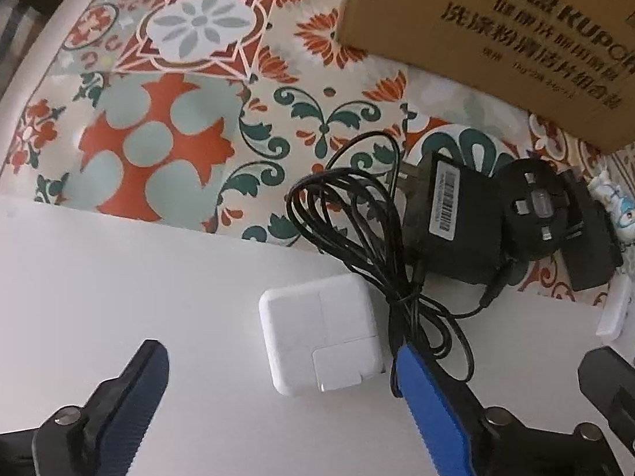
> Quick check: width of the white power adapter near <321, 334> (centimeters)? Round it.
4
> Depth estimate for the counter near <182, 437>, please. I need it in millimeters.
148
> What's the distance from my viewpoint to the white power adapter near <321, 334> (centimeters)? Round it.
13
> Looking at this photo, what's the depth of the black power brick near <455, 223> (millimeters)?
138
